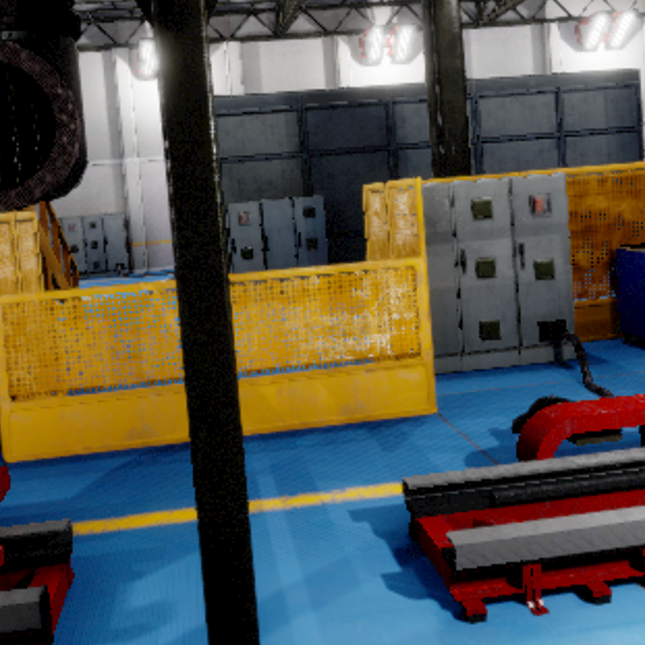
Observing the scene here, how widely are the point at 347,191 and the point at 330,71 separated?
35.4 feet

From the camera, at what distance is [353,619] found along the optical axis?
3621 millimetres

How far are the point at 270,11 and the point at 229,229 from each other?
12901 millimetres

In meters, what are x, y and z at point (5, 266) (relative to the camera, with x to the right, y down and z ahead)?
(-3.11, -0.56, 6.20)

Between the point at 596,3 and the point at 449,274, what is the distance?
74.7 ft

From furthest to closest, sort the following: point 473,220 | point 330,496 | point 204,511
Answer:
point 473,220 > point 330,496 > point 204,511

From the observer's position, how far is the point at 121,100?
72.4 feet

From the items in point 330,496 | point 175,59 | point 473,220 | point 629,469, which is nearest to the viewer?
point 175,59

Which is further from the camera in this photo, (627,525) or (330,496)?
(330,496)

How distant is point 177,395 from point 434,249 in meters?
3.38

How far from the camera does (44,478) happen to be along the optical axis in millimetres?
5555

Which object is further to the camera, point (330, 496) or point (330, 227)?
point (330, 227)

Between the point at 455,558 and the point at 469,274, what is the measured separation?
4728 millimetres

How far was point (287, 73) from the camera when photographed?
23.3 m

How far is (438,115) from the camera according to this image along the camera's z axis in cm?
910

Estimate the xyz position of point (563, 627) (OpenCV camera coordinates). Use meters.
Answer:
(1.12, 1.42, 3.52)

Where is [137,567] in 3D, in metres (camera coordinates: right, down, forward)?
(-1.14, 1.46, 4.16)

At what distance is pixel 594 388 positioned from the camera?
695 cm

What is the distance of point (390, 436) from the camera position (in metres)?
6.10

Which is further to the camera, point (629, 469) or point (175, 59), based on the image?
point (629, 469)

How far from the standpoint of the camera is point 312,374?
250 inches

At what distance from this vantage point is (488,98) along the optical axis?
49.4 feet

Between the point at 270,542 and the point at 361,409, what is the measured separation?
7.57 ft
